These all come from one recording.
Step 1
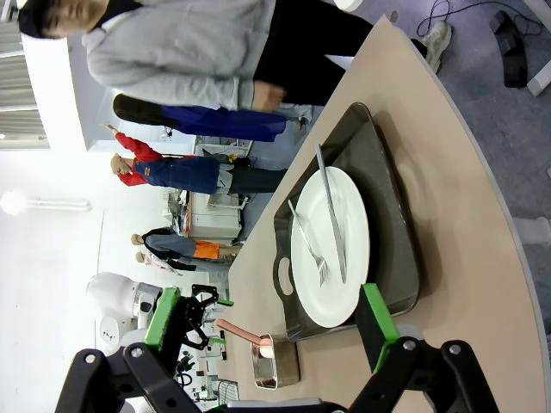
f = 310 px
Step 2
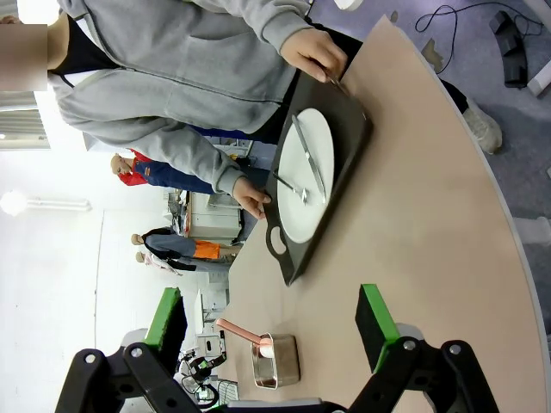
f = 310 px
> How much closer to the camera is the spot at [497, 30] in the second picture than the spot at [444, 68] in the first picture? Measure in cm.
35.8 cm
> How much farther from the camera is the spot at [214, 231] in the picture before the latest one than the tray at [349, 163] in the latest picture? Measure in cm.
414.0 cm
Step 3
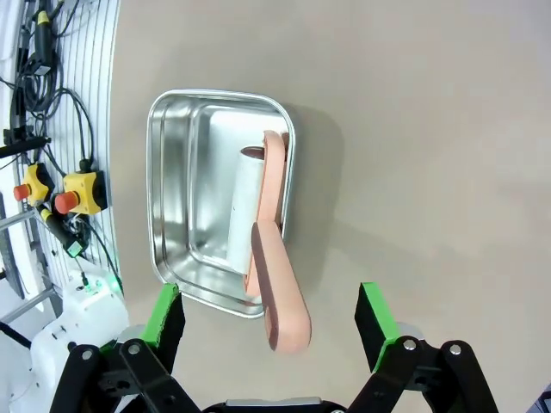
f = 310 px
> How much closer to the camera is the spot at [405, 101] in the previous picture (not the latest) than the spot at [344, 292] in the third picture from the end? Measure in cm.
8.5 cm
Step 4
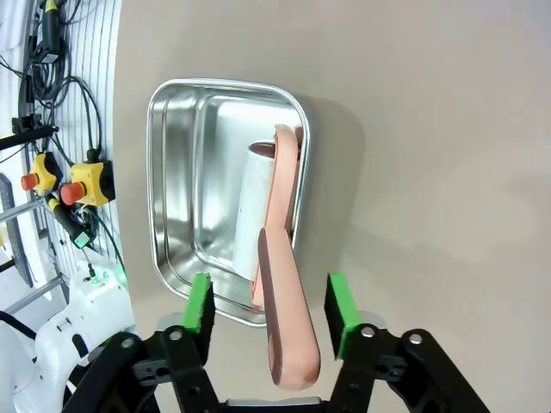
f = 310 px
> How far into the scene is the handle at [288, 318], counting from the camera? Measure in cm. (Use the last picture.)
12.5 cm
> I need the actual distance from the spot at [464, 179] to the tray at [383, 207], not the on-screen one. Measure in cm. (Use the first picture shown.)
13.1 cm
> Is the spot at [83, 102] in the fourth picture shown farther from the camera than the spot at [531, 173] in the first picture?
no
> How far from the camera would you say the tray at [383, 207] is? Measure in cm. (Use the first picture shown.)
39.1 cm
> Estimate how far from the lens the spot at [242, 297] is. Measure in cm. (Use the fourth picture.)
26.8 cm
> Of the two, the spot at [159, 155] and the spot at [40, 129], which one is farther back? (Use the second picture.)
the spot at [40, 129]
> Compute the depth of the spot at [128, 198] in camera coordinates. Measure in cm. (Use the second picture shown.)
511.2 cm
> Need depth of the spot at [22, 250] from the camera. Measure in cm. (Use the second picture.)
398.3 cm
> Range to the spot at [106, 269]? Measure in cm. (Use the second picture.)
453.0 cm
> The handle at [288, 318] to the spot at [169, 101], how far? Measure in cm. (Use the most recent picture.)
18.6 cm
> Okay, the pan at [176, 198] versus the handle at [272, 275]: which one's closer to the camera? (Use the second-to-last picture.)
the handle
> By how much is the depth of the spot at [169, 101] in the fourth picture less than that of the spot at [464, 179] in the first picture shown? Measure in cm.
4.9 cm
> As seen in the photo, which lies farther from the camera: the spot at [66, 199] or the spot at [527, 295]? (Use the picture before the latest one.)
the spot at [66, 199]
